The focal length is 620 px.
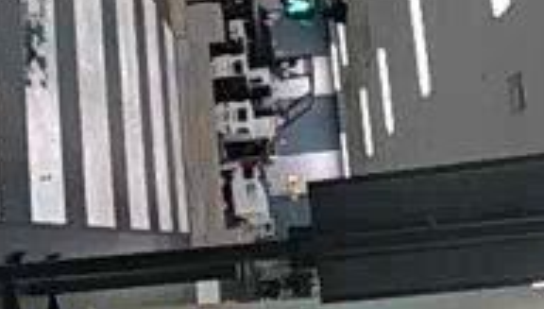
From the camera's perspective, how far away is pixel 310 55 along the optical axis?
8.209m

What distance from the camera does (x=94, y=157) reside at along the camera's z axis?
3550mm

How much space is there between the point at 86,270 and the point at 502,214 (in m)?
1.122

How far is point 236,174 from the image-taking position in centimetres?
829.2

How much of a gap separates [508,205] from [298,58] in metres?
6.667

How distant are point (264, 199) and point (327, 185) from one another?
6479mm

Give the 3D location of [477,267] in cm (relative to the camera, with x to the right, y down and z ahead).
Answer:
(53.2, 30.1, 169.7)

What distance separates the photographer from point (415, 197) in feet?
5.754

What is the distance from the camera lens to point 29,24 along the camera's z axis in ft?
9.083

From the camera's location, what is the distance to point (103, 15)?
13.180ft

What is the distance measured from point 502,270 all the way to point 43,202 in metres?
1.920

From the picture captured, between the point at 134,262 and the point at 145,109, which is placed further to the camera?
the point at 145,109

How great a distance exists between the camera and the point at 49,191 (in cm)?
278.4

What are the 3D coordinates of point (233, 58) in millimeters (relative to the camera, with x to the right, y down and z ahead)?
(-532, -1268, 8201)

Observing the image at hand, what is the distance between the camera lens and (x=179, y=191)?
6.285 metres

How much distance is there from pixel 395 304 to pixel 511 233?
87.1cm

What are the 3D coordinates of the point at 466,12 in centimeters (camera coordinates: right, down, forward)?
(144.4, -107.1, 496.6)

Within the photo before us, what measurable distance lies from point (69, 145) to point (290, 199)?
17.383ft

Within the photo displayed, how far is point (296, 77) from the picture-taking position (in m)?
8.271
